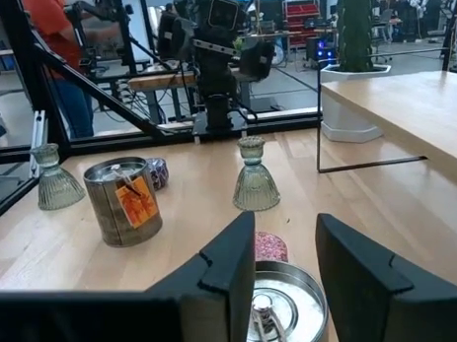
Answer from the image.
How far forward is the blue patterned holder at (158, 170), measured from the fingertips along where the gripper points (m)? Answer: 0.388 meters
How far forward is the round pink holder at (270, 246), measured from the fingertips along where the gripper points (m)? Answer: 0.167 meters
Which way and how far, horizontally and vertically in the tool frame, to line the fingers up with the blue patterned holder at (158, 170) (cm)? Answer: left 17.3 centimeters / down 12.0 centimeters
